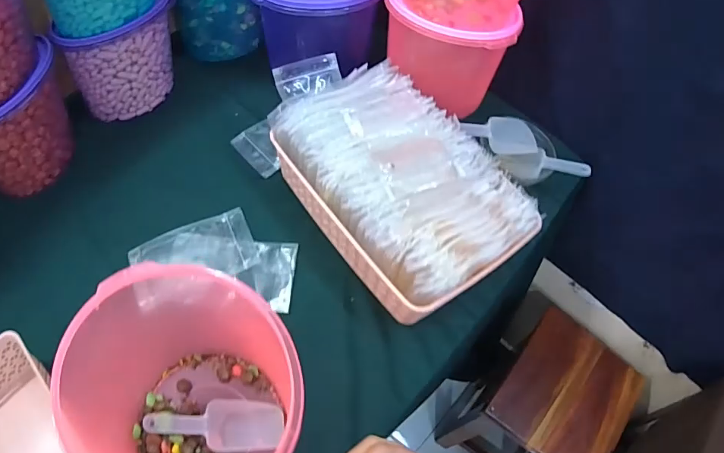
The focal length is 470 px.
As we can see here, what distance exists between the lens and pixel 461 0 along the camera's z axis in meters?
0.623

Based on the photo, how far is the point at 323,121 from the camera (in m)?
0.576

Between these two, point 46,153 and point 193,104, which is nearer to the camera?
point 46,153

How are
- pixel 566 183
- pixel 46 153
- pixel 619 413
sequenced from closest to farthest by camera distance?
pixel 46 153, pixel 566 183, pixel 619 413

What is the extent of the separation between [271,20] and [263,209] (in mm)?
298

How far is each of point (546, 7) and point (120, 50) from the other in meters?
0.659

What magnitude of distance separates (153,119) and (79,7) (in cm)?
24.6

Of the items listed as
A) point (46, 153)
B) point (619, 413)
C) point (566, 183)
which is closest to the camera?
point (46, 153)

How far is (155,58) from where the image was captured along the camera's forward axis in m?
0.658

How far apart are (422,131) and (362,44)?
245 millimetres

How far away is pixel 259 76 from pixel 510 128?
42.7 centimetres

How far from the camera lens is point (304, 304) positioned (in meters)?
0.559

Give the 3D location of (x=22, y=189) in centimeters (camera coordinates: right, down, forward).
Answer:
(-52.9, -6.1, 58.1)

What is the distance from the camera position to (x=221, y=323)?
20.31 inches

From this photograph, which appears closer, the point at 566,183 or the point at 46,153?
the point at 46,153

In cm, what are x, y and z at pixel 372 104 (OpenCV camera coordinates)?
(1.2, -15.8, 59.4)

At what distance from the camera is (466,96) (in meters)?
0.743

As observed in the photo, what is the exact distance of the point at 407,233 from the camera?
1.667 feet

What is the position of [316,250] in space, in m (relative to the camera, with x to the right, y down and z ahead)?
(-0.058, 0.031, 0.595)

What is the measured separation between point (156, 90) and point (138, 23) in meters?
0.138

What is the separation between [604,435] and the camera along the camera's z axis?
77.8 cm

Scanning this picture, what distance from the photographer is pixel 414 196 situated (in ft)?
1.738
